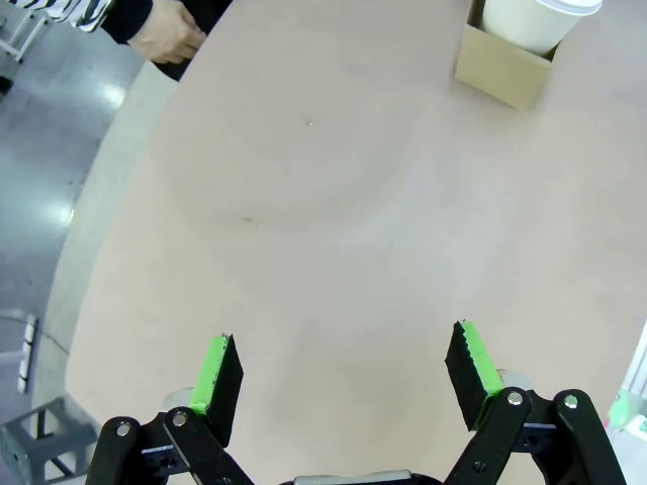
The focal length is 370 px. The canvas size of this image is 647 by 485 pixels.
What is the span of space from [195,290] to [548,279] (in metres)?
0.352

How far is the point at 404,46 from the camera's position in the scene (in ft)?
1.153

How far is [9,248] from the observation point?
5.049 ft

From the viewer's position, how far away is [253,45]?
0.385 meters

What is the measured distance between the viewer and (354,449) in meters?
0.319

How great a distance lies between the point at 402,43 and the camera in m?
0.352

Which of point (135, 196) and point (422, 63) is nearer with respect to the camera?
point (422, 63)

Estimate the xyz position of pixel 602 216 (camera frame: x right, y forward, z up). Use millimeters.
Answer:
(282, 296, 31)

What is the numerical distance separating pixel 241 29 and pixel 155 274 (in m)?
0.311

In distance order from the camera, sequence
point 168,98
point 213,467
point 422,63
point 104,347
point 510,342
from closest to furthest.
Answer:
point 213,467 < point 510,342 < point 422,63 < point 104,347 < point 168,98

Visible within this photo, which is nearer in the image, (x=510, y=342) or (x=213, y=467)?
(x=213, y=467)

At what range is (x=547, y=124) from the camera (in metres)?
0.315

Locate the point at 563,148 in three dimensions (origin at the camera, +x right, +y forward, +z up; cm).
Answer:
(24.5, 31.0, 10.2)

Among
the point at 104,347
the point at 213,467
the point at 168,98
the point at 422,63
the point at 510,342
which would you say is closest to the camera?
the point at 213,467

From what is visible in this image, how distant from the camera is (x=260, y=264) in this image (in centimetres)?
35.5

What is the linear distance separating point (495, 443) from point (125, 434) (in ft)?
0.320

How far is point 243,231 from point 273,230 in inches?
1.27

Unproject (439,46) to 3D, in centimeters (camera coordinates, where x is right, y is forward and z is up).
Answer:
(12.6, 34.4, 21.8)

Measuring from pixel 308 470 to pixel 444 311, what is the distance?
208mm

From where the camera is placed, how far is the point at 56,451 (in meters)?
1.095

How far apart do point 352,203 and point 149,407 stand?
321 millimetres

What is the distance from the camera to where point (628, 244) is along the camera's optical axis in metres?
0.287

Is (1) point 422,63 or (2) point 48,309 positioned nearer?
(1) point 422,63
